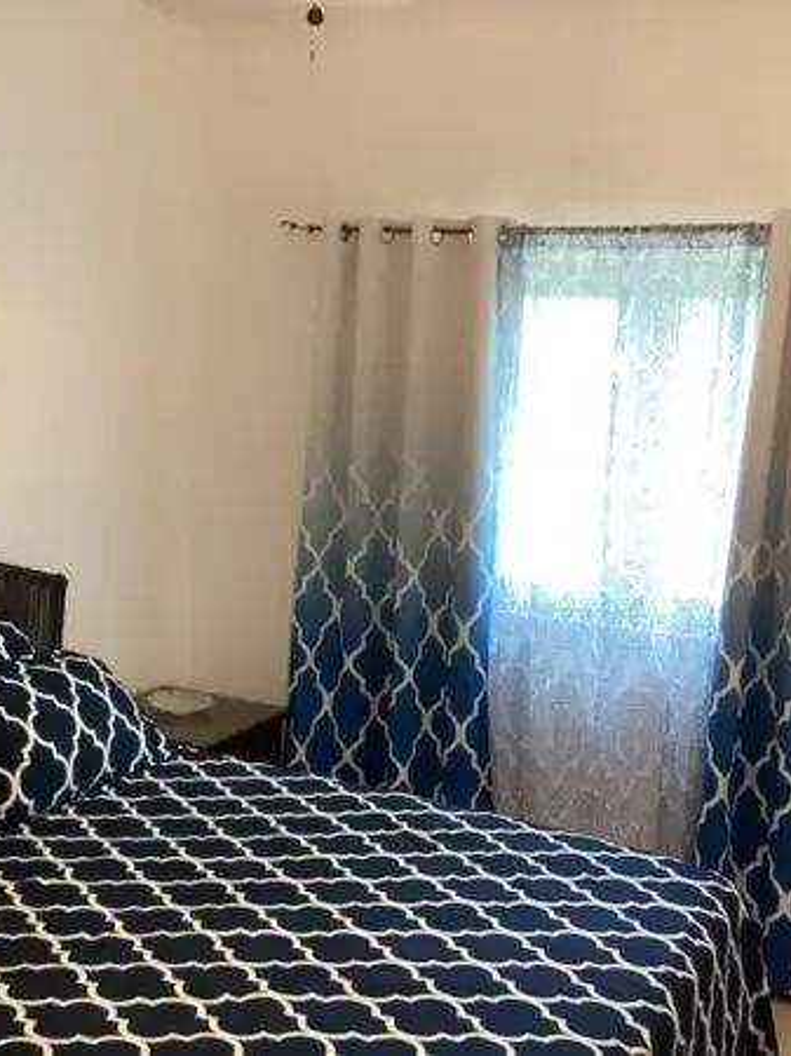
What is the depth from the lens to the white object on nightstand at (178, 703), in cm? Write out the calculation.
Opposite edges: (143, 699), (213, 705)
Actual span across the line of sight ~ 20.3 cm
Span in pixels = sqrt((213 - 143)**2 + (705 - 699)**2) = 70 px
Focal length ~ 1300 px
Distance from the camera = focal length * actual span / span in pixels = 1300 * 20.3 / 70 = 377.0 cm
